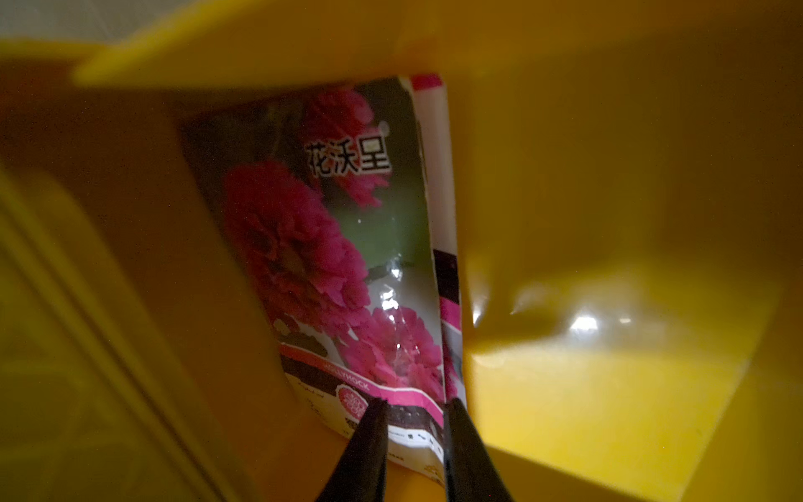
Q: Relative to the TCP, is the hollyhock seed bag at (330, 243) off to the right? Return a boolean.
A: False
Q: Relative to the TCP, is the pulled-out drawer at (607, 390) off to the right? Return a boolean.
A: True
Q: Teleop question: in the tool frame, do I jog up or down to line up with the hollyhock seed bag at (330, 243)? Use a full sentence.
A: For pointing at the hollyhock seed bag at (330, 243), the required vertical shift in the tool frame is up.
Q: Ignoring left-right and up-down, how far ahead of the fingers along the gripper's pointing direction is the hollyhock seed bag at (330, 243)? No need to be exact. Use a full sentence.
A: The forward offset of the hollyhock seed bag at (330, 243) from the gripper's fingertips along the tool axis is 0.03 m.
